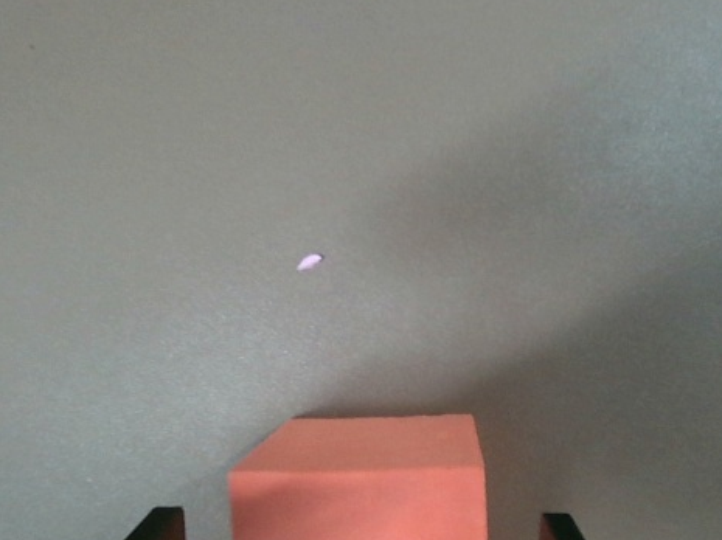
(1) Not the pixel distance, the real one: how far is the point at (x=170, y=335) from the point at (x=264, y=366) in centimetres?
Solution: 3.5
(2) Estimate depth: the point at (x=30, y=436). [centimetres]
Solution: 21.6
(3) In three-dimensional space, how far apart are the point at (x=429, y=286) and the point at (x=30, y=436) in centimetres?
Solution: 15.1
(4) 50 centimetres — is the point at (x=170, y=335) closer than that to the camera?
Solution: Yes.
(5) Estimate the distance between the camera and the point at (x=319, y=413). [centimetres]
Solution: 20.3
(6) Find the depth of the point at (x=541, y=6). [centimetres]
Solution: 19.8
